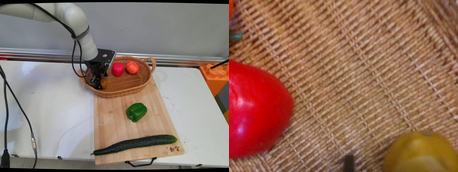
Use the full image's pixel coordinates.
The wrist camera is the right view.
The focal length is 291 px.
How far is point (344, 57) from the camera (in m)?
0.221
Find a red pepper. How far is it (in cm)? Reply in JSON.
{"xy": [239, 108], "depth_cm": 18.2}
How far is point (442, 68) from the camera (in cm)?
21.2
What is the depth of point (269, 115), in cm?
19.1
